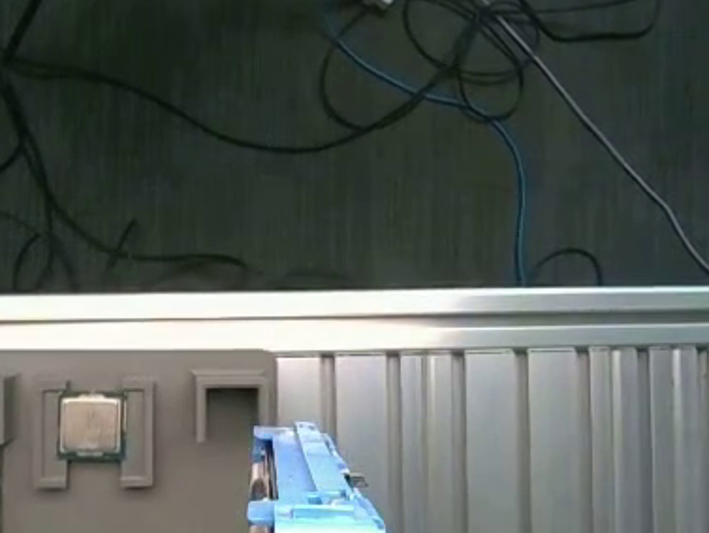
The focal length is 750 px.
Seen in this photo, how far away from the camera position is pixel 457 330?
457 mm

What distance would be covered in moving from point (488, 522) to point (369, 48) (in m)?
1.03

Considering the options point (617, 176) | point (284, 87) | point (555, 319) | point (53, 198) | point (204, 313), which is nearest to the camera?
point (204, 313)

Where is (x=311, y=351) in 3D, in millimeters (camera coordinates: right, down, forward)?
(-26, 50, 438)

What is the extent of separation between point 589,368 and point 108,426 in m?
0.29

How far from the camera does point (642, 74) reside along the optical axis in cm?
142.7

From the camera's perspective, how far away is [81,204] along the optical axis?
1.21 m

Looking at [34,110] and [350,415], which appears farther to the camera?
[34,110]

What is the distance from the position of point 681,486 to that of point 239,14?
3.492ft

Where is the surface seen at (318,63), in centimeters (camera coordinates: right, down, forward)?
(-6.5, -34.9, 130.7)

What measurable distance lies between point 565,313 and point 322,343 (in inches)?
5.95

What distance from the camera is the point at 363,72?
1322 millimetres

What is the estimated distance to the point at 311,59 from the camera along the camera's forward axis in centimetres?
130.4

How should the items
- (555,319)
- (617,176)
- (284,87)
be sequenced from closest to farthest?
1. (555,319)
2. (284,87)
3. (617,176)

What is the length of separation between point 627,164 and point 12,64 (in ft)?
3.57

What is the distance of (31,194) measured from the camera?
3.905ft

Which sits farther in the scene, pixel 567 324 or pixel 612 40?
pixel 612 40

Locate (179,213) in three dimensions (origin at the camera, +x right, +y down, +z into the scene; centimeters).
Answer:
(-29.6, -8.9, 123.6)

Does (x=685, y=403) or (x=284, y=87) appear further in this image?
(x=284, y=87)

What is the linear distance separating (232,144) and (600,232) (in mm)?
673

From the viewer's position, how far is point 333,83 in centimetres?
131.0

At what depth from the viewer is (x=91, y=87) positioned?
1.22 m

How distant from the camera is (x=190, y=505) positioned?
40.5 cm
